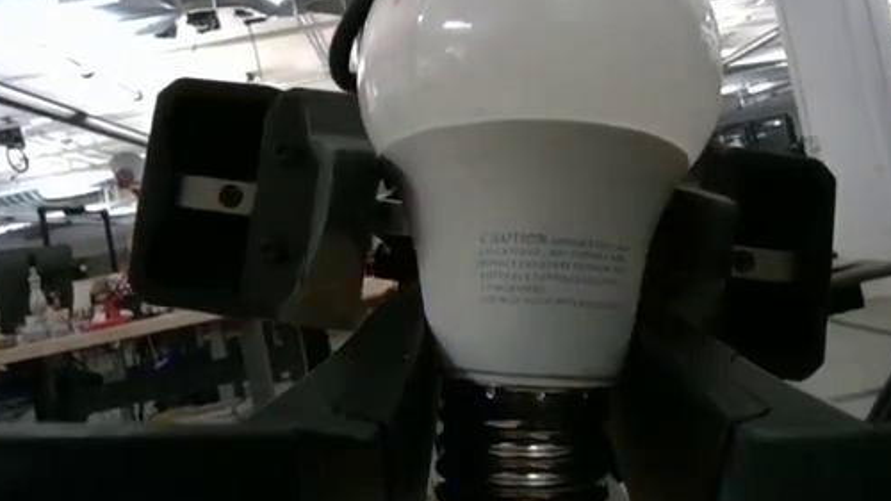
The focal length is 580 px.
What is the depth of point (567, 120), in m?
0.079
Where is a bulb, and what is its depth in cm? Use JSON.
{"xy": [540, 75], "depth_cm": 7.8}
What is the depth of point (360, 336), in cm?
7.9
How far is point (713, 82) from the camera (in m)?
0.090
